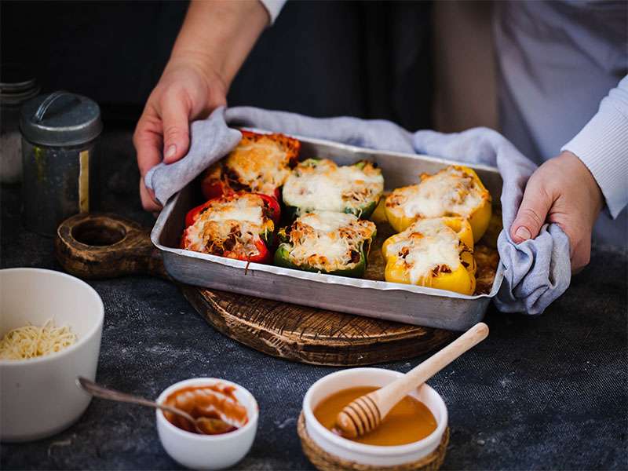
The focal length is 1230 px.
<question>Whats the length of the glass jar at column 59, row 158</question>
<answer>About 12.8 cm.</answer>
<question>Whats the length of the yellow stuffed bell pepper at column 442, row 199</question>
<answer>About 9.3 cm.</answer>
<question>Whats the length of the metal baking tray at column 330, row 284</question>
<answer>About 28.2 cm.</answer>
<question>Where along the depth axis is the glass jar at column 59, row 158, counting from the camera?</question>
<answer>About 109.1 cm.</answer>
